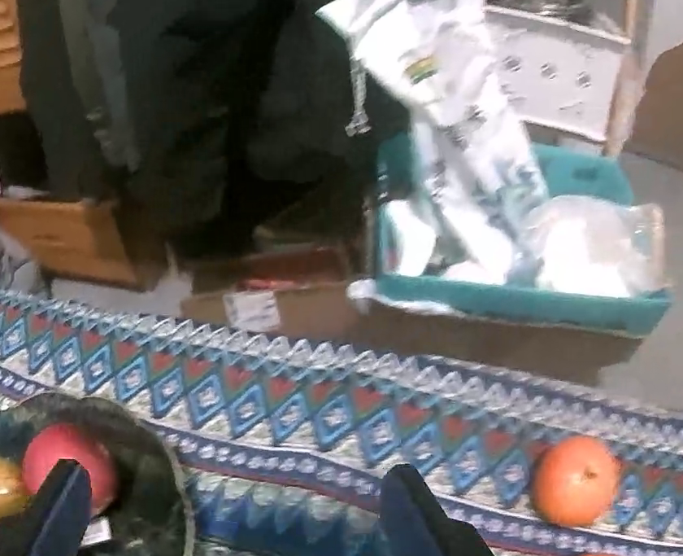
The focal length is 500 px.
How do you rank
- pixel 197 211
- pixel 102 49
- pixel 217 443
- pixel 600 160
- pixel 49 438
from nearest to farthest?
pixel 49 438, pixel 217 443, pixel 102 49, pixel 197 211, pixel 600 160

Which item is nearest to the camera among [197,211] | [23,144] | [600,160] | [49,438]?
[49,438]

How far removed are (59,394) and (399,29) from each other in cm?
45.4

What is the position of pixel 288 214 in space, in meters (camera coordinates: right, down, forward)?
(-0.096, -0.118, 0.925)

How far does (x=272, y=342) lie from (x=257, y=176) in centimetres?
34.0

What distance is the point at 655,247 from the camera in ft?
1.491

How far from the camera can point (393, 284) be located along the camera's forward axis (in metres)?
0.506

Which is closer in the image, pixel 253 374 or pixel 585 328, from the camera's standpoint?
pixel 253 374

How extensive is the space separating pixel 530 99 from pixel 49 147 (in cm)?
68.3

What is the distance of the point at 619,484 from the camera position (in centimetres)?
32.9

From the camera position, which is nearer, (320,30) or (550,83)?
(320,30)

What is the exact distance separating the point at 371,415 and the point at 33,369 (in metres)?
0.309

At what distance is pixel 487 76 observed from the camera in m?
0.570

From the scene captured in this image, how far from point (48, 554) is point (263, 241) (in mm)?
832

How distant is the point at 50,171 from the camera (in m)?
0.625

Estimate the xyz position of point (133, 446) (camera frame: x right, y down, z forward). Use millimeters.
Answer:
(-145, 119, 318)

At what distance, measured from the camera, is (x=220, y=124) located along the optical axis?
0.567m

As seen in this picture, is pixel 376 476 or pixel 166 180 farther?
pixel 166 180

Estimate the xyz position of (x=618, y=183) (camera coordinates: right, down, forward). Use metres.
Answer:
(0.396, -0.141, 0.624)

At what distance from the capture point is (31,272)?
0.890 metres

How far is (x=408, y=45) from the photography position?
45.9cm

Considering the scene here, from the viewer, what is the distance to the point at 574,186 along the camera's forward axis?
2.198 ft

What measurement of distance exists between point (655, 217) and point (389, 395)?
1.131ft
